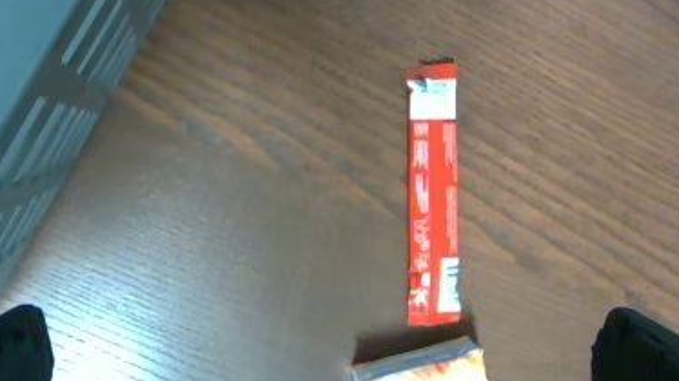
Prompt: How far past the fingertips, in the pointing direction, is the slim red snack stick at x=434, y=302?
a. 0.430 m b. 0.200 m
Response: b.

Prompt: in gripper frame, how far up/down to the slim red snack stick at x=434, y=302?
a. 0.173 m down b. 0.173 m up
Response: a.

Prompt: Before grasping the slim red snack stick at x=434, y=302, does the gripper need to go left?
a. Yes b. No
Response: b.

